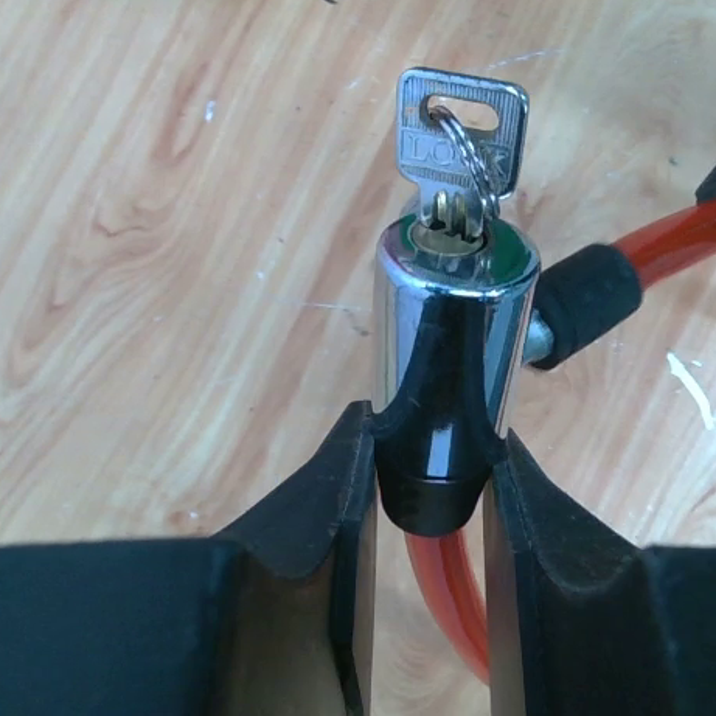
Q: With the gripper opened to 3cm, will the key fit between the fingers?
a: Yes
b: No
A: a
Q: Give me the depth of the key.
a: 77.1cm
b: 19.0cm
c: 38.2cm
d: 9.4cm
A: d
